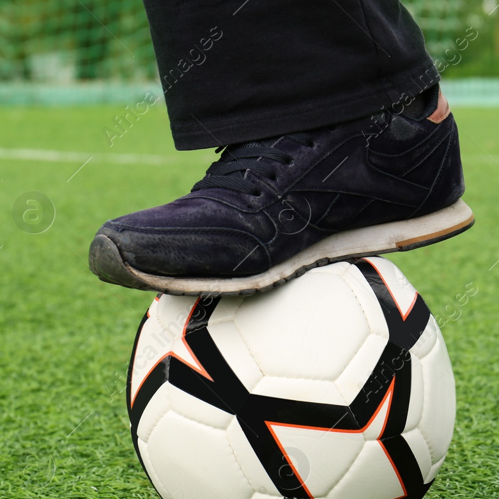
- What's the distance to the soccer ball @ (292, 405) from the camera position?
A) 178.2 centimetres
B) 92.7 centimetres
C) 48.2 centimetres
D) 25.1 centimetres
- B
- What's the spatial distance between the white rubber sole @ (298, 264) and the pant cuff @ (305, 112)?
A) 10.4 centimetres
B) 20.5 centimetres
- A
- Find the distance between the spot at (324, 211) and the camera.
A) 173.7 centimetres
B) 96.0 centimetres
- B
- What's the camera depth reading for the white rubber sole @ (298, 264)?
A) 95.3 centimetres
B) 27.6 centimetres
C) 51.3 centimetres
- A
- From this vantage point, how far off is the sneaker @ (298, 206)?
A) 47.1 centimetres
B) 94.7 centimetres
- B
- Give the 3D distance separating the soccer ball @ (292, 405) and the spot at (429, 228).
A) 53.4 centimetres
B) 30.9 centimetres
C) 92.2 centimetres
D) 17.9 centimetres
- D
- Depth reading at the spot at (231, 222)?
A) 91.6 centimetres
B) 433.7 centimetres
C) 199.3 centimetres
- A
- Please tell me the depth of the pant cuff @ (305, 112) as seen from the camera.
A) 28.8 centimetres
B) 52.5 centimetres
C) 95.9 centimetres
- C
